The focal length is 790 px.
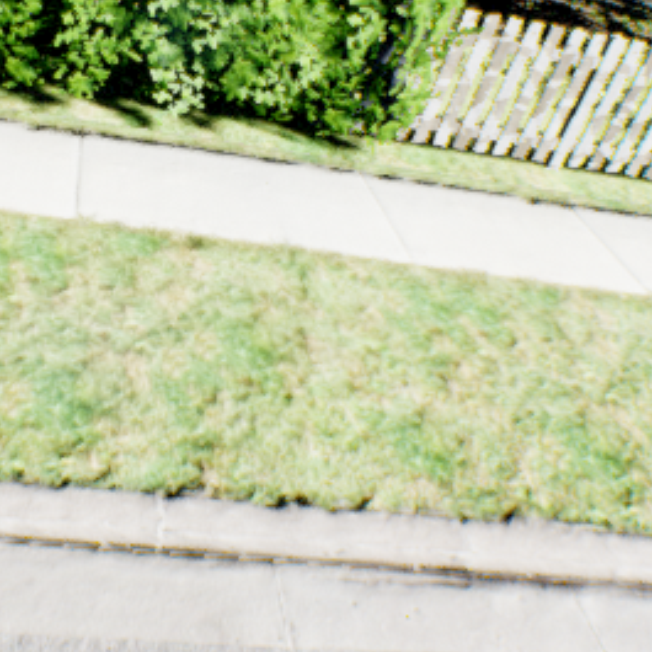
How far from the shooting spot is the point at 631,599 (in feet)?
13.4

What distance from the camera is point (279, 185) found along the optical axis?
573 cm

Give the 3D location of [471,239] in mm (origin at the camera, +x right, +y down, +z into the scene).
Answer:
(989, -658, 5988)

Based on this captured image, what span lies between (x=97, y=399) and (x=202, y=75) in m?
3.40

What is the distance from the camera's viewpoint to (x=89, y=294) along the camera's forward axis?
4133 mm

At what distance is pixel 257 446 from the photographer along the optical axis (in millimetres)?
3769

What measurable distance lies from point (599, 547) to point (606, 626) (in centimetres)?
31

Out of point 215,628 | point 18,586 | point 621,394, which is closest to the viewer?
point 18,586

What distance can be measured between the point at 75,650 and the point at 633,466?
2.94m

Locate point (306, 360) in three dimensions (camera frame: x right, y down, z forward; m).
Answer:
(-0.13, 0.16, 4.34)

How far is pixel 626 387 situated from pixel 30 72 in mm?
4405

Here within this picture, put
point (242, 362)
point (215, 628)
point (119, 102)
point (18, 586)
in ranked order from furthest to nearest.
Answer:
1. point (119, 102)
2. point (242, 362)
3. point (215, 628)
4. point (18, 586)

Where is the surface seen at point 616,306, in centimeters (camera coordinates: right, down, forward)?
(185, -20, 586)

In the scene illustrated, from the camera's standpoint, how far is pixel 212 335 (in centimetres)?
423

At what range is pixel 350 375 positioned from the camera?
14.4ft

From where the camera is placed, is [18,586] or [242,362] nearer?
[18,586]

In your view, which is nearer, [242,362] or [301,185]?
[242,362]

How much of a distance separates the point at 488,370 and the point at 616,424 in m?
0.67

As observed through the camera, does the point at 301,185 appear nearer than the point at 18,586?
No

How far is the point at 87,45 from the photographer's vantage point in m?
5.33

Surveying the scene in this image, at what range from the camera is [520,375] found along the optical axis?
4887 mm

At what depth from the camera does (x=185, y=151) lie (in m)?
5.70

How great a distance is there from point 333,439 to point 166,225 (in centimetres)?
176
